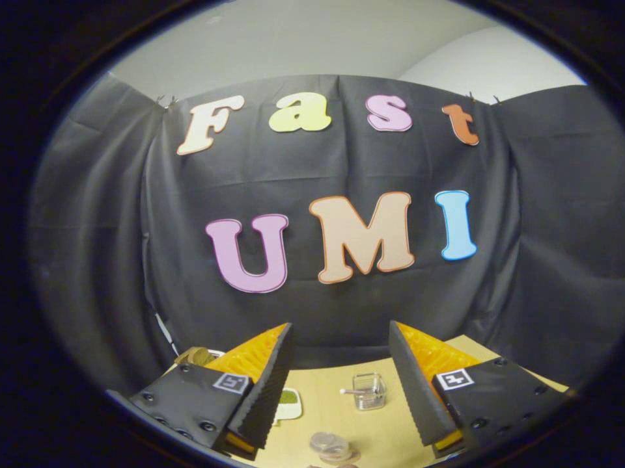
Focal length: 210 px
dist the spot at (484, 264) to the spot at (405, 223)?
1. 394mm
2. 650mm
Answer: 1.
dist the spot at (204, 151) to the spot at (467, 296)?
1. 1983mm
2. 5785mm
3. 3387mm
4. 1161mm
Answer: 4.
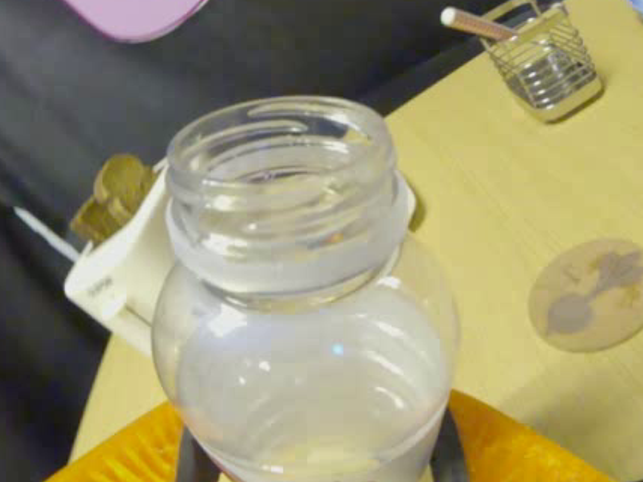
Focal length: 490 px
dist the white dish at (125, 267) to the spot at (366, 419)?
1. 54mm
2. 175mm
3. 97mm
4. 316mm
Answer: 4.
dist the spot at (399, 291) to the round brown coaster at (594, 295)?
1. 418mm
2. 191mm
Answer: 2.
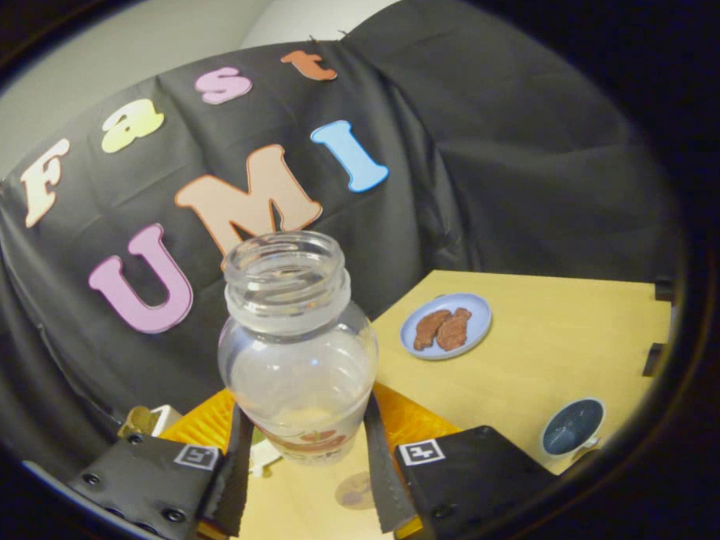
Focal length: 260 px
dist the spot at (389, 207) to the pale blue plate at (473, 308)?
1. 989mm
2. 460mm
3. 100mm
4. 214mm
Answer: 2.
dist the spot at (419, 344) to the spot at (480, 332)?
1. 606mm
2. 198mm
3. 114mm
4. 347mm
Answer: 3.
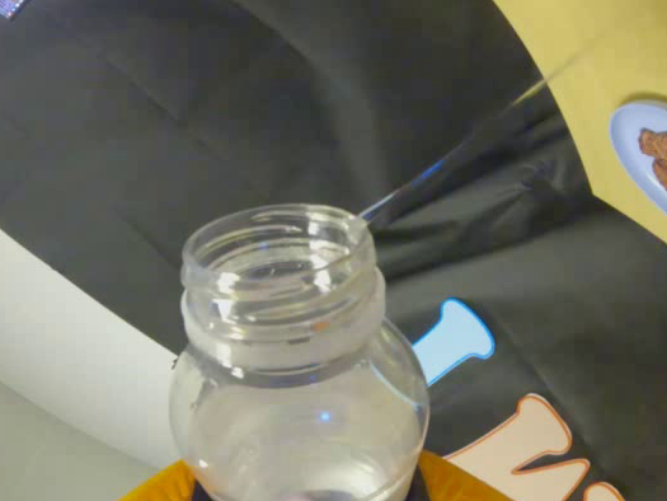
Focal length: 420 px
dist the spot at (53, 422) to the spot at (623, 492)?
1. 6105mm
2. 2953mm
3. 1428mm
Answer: 2.
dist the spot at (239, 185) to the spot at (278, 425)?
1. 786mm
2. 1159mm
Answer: 2.
